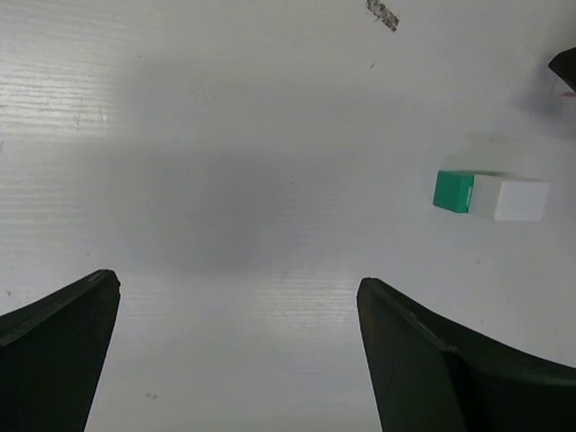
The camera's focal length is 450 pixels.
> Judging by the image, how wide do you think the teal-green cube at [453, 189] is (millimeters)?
30 millimetres
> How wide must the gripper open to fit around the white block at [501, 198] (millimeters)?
32 millimetres
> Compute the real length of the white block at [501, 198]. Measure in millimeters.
52 millimetres
